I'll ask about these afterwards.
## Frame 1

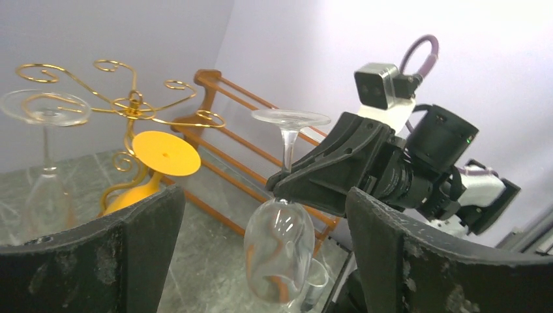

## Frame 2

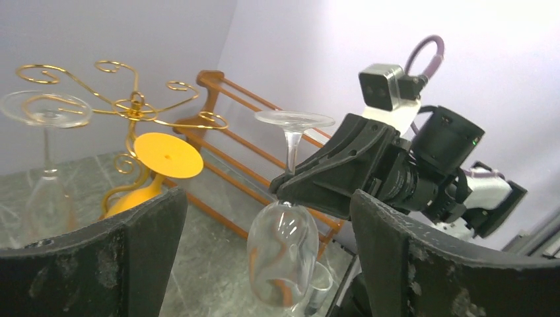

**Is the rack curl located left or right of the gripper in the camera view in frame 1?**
Left.

